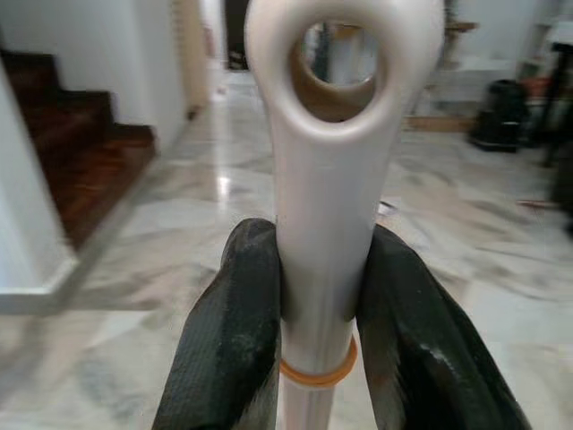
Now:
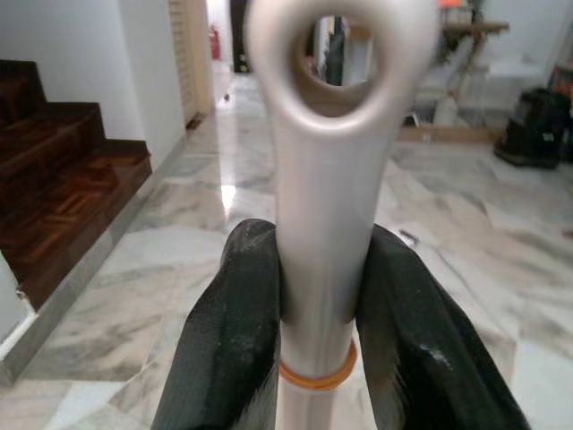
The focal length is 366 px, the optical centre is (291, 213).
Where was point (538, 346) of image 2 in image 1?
[486, 283]
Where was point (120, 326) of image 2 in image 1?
[141, 273]
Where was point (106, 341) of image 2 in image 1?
[132, 284]
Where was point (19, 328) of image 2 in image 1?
[61, 269]
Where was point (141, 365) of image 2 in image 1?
[161, 300]
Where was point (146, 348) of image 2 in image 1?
[164, 289]
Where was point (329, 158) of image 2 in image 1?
moved
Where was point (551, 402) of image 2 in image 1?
[491, 319]
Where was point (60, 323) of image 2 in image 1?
[90, 272]
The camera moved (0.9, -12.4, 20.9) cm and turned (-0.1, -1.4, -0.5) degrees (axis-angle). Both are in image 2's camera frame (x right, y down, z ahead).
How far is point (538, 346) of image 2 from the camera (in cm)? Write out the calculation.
Same point in image 1: (486, 283)
Lens distortion: small
Without the rotation = (486, 283) rotated by (0.1, 1.4, 0.5) degrees = (497, 285)
Disparity in y = 285 − 346 = -61 px
Pixels from centre = 285 − 213 = 72 px
Depth = (focal length × move down − pixels from centre × move ahead) / disparity = (366 × (-12.4) − 72 × 20.9) / (-61) = (-4538.4 − 1504.8) / (-61) = -6043.2 / (-61) = 99.1 cm
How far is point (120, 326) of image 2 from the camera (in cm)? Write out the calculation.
Same point in image 1: (141, 273)
Lens distortion: small
Without the rotation = (141, 273) rotated by (0.1, 1.4, 0.5) degrees = (151, 271)
Disparity in y = 271 − 326 = -55 px
Pixels from centre = 271 − 213 = 58 px
Depth = (focal length × move down − pixels from centre × move ahead) / disparity = (366 × (-12.4) − 58 × 20.9) / (-55) = (-4538.4 − 1212.2) / (-55) = -5750.6 / (-55) = 104.6 cm
